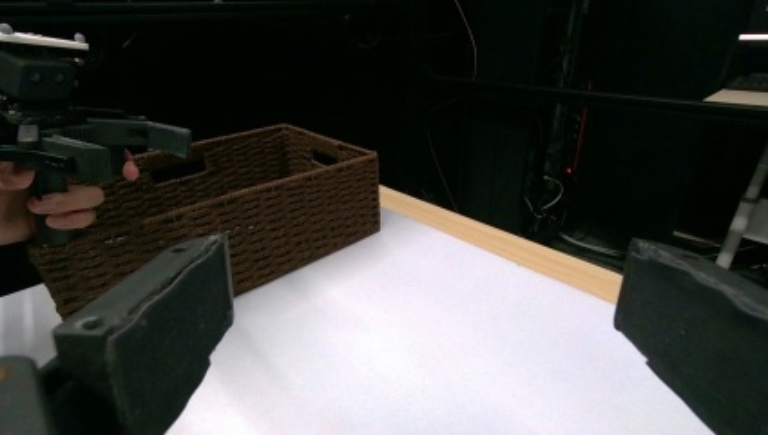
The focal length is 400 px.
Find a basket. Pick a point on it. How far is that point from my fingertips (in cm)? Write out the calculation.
Where the fingertips would meet: at (414, 240), depth ≈ 11.2 cm
Basket: at (272, 198), depth ≈ 45.2 cm
Ahead = object depth − fingertip depth = 45.2 − 11.2 = 34.0 cm
Right of the fingertips ≈ -13.6 cm
Down from the fingertips ≈ -2.8 cm
Straight-line distance = √(ahead² + right² + down²) = √(34.0² + (-13.6)² + (-2.8)²) = 36.7 cm
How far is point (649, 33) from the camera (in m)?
1.19
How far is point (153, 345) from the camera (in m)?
0.07
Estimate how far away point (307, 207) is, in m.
0.49
